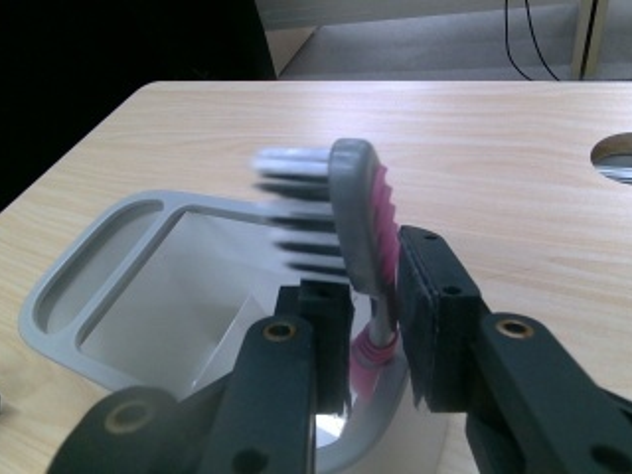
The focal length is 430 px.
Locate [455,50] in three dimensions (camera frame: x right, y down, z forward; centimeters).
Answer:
(52.9, -70.9, 160.1)

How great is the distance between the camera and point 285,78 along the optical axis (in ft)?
6.424

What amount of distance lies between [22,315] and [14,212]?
363 millimetres

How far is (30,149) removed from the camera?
112.9 centimetres

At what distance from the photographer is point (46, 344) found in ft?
0.500

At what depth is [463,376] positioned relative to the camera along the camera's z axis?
74 mm

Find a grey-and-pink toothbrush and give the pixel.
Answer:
[360, 224]

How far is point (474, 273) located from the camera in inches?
9.80

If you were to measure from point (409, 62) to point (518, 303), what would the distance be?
63.72 inches

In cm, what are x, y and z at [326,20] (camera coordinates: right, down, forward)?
(4.0, -76.8, 151.7)

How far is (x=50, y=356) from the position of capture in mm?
149

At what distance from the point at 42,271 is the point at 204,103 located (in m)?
0.240

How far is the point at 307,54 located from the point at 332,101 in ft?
5.616

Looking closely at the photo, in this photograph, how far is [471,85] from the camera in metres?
0.364

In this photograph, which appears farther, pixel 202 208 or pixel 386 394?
pixel 202 208

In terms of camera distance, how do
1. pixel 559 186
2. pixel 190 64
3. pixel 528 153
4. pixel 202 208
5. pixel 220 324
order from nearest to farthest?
pixel 202 208 < pixel 220 324 < pixel 559 186 < pixel 528 153 < pixel 190 64

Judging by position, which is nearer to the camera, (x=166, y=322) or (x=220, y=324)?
(x=166, y=322)

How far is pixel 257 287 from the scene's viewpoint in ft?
0.739
